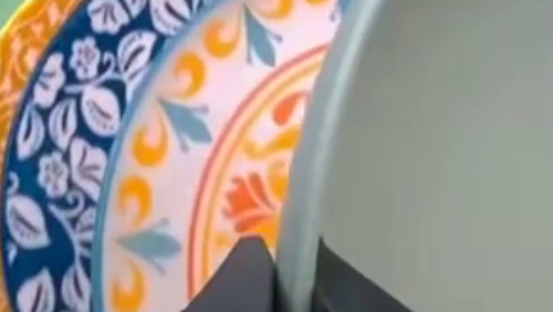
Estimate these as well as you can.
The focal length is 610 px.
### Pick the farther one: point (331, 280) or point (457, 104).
Point (457, 104).

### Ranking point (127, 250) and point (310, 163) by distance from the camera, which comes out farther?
Point (127, 250).

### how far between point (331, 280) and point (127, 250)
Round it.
Approximately 8 cm.

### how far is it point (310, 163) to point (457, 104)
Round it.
Approximately 6 cm.

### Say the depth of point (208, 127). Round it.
Approximately 18 cm.

